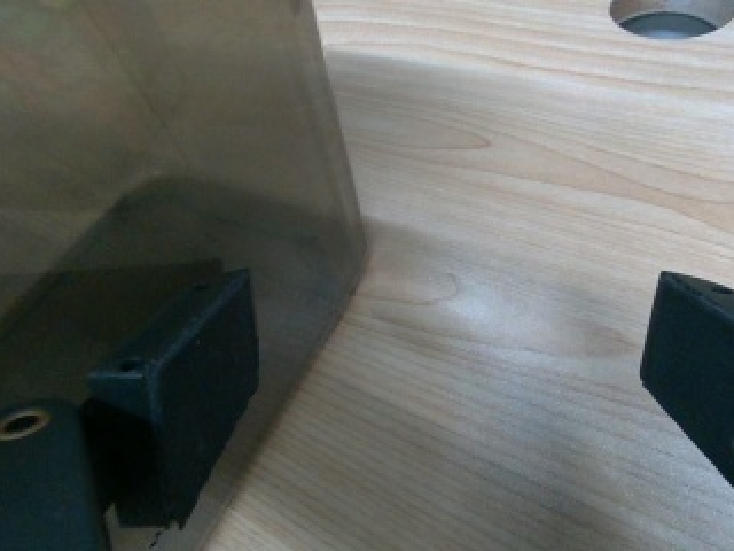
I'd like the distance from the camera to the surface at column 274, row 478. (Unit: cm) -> The surface at column 274, row 478 sits about 13.5 centimeters away.
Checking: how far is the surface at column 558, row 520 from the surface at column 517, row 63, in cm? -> approx 17.8 centimeters
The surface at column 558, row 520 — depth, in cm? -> Roughly 11.2 centimeters.
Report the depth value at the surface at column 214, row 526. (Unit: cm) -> 13.3 centimeters.
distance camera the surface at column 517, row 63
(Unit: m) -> The depth is 0.209 meters.
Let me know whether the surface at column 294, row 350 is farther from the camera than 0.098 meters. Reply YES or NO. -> YES
